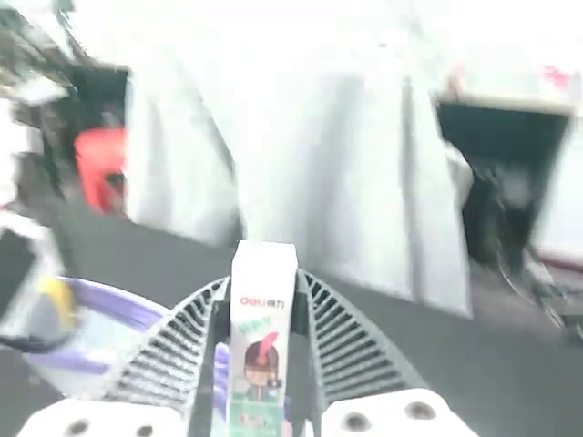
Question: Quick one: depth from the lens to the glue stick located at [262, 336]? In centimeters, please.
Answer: 12.2

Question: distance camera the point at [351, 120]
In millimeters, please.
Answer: 525

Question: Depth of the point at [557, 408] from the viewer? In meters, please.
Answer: 0.341

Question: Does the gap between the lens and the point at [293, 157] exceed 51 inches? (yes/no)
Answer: No.

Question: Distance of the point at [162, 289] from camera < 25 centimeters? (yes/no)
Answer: No.

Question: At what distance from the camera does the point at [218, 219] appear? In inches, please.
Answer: 26.5

